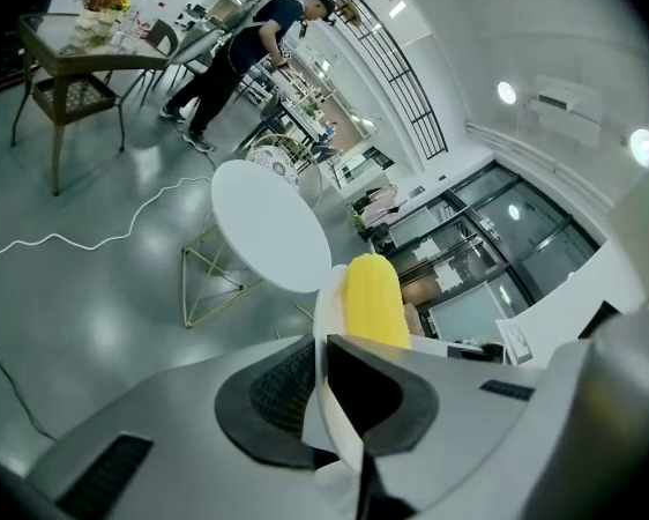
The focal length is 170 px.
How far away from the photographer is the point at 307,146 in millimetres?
1926

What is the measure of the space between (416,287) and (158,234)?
166.20 inches

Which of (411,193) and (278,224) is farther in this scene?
(411,193)

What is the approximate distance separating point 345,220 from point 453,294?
2.928 meters

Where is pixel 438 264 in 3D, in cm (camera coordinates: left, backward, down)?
(-254.2, -354.7, 11.0)

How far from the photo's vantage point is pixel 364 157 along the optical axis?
18.856 feet

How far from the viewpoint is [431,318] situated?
317.0cm

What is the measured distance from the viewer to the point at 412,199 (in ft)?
14.387

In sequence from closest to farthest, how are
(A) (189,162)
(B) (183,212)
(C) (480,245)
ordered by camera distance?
(B) (183,212) < (A) (189,162) < (C) (480,245)

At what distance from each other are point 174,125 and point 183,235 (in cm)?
124.3

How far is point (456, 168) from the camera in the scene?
12.655 feet

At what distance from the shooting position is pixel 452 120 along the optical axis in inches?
139.22

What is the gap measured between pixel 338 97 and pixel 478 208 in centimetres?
515.5

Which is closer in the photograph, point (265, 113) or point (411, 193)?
point (265, 113)

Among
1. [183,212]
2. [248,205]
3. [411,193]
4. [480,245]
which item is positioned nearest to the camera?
[248,205]

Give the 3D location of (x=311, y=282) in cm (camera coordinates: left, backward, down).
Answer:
(3.9, -51.1, 6.7)

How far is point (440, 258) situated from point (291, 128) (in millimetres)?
4772

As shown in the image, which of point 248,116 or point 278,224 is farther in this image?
point 248,116

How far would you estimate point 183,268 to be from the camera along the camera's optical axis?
0.762 m

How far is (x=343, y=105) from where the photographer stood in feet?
14.742

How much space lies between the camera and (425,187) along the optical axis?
4275mm

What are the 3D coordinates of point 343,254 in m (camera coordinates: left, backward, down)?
(-0.331, -3.015, -0.089)

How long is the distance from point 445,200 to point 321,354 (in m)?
5.389
